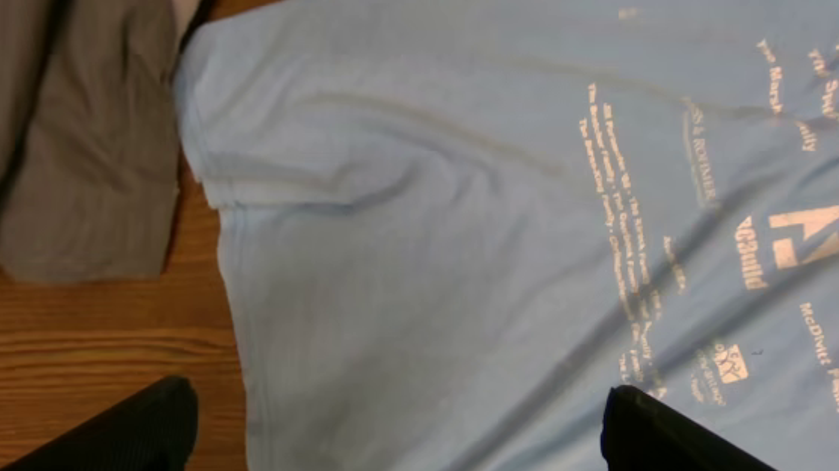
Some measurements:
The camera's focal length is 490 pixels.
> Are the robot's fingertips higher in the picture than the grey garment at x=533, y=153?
no
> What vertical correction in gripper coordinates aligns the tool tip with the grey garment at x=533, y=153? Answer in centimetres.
down by 2.1
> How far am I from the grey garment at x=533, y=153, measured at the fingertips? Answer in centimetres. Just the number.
24.7
